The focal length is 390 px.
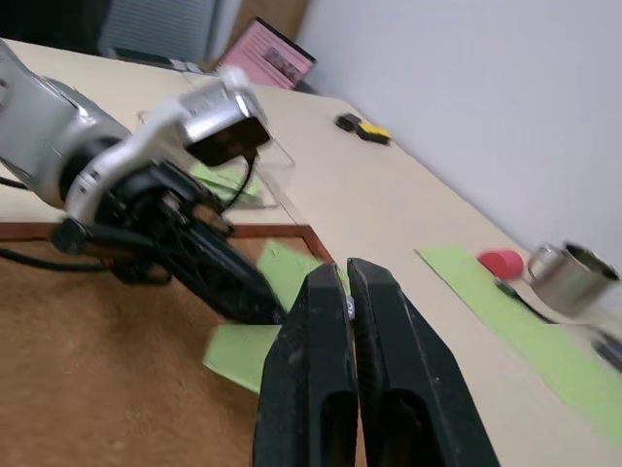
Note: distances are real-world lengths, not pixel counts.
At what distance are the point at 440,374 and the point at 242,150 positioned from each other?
16.7cm

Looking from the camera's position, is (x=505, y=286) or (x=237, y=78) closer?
(x=237, y=78)

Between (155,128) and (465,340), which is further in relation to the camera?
(465,340)

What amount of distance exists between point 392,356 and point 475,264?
1.654ft

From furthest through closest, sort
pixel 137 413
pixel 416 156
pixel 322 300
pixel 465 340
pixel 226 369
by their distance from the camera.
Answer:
pixel 416 156 > pixel 465 340 > pixel 137 413 > pixel 226 369 > pixel 322 300

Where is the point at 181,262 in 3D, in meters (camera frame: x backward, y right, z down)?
(-0.182, -0.059, 0.013)

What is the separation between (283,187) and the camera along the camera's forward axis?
1.543 ft

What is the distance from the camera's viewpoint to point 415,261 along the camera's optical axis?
1.525ft

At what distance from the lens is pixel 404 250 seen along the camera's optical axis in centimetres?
47.4

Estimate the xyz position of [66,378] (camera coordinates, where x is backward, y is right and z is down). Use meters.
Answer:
(-0.200, -0.126, 0.076)

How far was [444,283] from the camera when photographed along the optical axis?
0.448m

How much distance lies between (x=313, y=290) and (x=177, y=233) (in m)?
0.120

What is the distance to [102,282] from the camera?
256 millimetres

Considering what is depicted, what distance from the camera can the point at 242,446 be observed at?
0.206 metres

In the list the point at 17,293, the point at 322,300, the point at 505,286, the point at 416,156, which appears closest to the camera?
the point at 322,300

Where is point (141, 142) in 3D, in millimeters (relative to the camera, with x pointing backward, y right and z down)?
(-182, -78, -44)

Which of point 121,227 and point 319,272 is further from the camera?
point 121,227

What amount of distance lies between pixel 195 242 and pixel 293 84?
0.820 m

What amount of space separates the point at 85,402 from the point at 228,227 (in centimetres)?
11.7

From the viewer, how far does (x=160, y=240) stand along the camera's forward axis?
182mm

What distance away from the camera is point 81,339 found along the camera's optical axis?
220 mm

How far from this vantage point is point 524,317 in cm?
45.6

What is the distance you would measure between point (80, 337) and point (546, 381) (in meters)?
0.404
